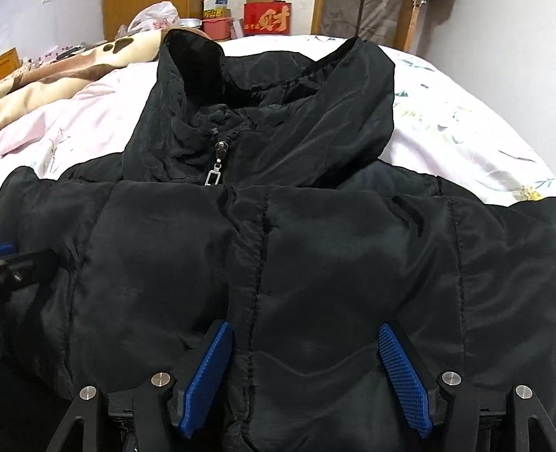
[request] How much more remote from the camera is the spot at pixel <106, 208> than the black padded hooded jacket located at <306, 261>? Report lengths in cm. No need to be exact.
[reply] about 3 cm
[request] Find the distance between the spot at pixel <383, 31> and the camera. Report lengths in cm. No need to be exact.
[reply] about 208 cm
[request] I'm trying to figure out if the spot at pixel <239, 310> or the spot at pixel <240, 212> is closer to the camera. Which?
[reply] the spot at pixel <239, 310>
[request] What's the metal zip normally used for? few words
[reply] Fastening a garment closed
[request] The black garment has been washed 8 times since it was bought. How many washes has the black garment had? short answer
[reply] 8 washes
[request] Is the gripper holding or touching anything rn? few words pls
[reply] Touching the black fabric
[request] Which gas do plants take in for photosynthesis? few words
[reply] Carbon dioxide
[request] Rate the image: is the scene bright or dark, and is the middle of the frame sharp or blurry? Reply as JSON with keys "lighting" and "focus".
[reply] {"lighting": "bright", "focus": "sharp"}
